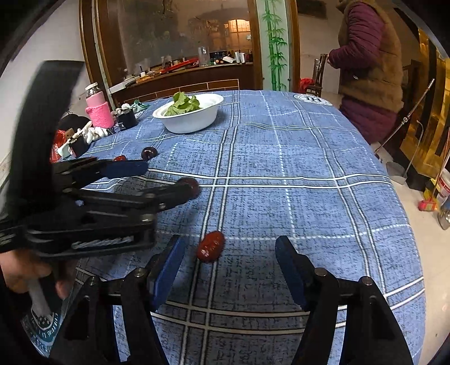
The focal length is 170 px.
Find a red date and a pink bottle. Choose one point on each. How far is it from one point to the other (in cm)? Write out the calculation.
Red date: pixel (210, 246), depth ≈ 14.2 cm
Pink bottle: pixel (98, 108), depth ≈ 39.3 cm
Gap across the image ≈ 52.1 cm
Depth gap = 39.3 − 14.2 = 25.1 cm
Straight-line distance = √(gap across the image² + depth gap²) = √(52.1² + 25.1²) = 57.8 cm
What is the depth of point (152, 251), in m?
0.151
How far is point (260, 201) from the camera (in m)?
0.185
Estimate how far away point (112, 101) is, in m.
1.255
